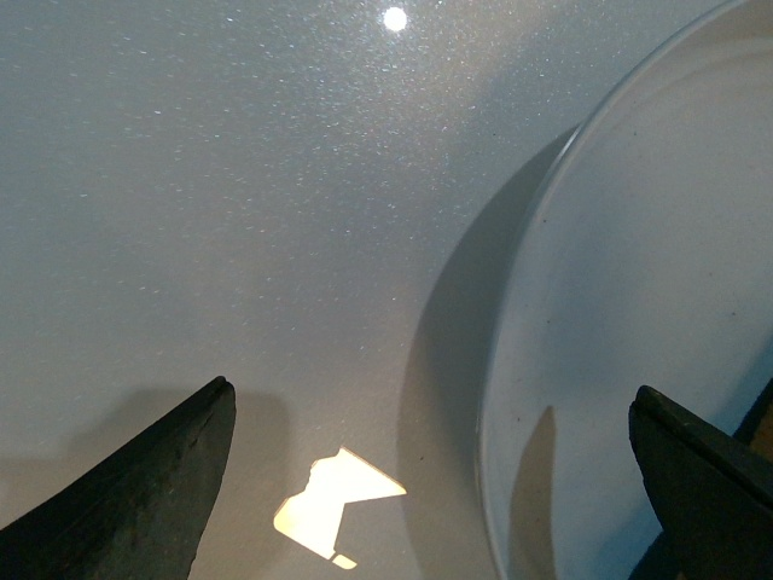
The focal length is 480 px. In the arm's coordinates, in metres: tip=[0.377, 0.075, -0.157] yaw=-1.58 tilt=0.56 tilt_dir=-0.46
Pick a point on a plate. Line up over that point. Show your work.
Plate: pixel (643, 272)
Going straight down, the gripper lands at: (397, 378)
Gap right in the image ≈ 0.062 m
Gap up in the image ≈ 0.029 m
Image right, in the arm's axes = (cos(yaw), sin(yaw)) = (cos(-1.58), sin(-1.58)) = (-0.009, -1.000)
Image up, in the arm's axes = (-sin(yaw), cos(yaw)) = (1.000, -0.009)
Move = gap right × image right + gap up × image up = 0.062 × (-0.009, -1.000) + 0.029 × (1.000, -0.009) = (0.028, -0.062) m
Goal = tip + move = (0.377, 0.075) + (0.028, -0.062) = (0.405, 0.013) m
Distance to move = √(0.028² + (-0.062)²) = 0.068 m
Lined up before moving (within 0.02 m)? 0.068 ≥ 0.02, so no
